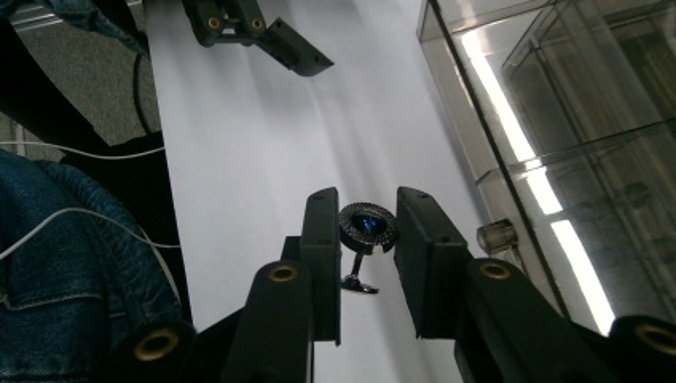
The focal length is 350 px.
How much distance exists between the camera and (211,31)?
0.168 metres

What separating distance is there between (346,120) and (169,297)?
7.55 inches

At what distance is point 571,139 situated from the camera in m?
0.187

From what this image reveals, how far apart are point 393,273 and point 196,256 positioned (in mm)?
117

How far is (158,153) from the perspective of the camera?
1.083 feet

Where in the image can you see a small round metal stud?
[367,224]

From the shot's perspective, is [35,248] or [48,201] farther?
[48,201]

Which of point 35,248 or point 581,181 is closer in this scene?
point 581,181

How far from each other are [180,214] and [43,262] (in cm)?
8.4

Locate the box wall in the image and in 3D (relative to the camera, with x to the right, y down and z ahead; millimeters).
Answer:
[574,120], at (125, -37, 181)

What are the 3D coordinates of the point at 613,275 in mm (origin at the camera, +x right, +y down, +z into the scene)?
(147, 45, 183)

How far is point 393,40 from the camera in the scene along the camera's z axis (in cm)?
24.2

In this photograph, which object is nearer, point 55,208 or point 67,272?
point 67,272

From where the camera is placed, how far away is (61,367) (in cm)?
18.0

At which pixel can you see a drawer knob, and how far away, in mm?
(496, 236), 120 mm

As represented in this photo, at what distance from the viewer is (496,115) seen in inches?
8.83

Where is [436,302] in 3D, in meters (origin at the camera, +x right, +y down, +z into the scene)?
(0.021, 0.024, 0.075)

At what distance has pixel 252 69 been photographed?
0.782ft

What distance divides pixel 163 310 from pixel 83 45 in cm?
120.0

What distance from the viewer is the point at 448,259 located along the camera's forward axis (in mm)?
73
